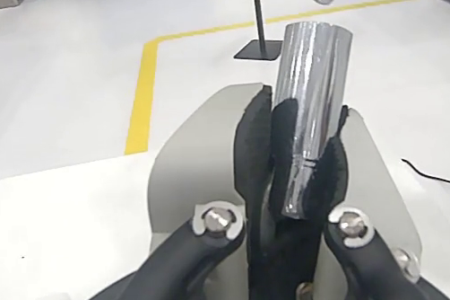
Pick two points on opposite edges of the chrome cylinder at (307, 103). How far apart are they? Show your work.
Physical span: about 5.0 cm
Endpoints: (293, 218), (318, 22)
Apparent span = sqrt((318 - 293)^2 + (218 - 22)^2) = 198 px
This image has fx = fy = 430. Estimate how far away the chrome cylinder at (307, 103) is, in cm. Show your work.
Distance from the camera = focal length * physical span / apparent span = 430 * 5.0 / 198 = 10.9 cm
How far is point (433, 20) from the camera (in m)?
2.773
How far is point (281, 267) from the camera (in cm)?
10.5
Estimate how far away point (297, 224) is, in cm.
10.6
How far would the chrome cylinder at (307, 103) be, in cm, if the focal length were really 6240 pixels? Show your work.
Distance from the camera = focal length * physical span / apparent span = 6240 * 5.0 / 198 = 157.6 cm
